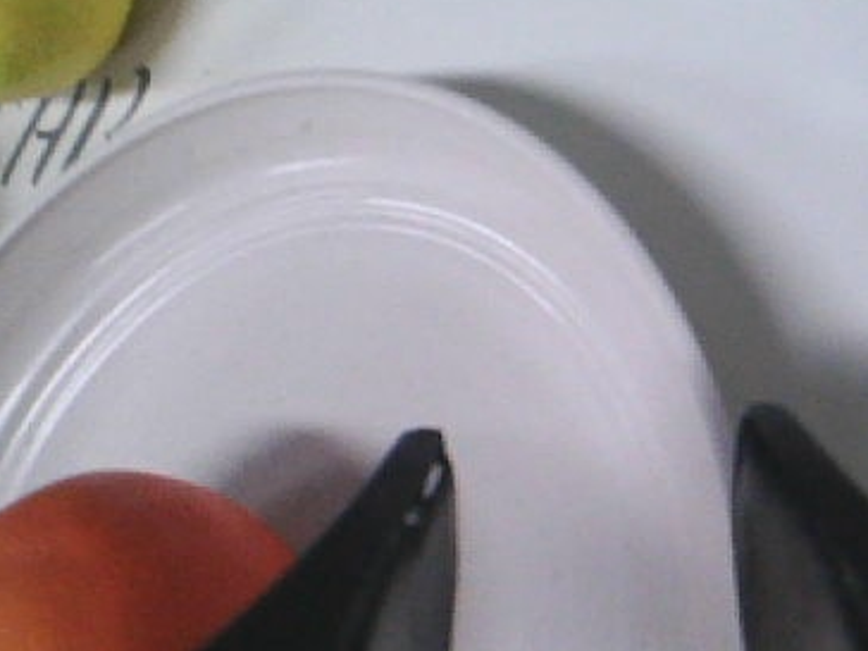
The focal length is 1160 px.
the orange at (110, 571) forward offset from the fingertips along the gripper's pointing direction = 0.03 m.
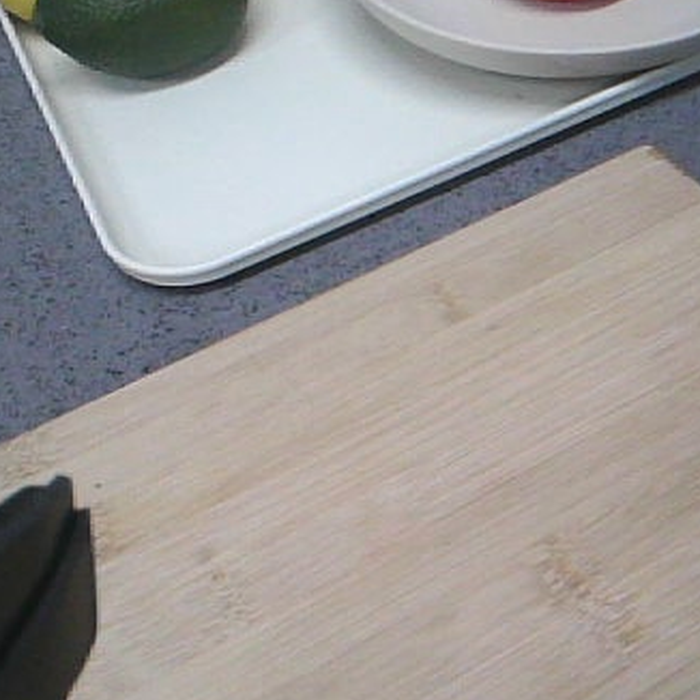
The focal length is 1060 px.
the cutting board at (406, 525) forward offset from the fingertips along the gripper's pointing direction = 0.14 m.
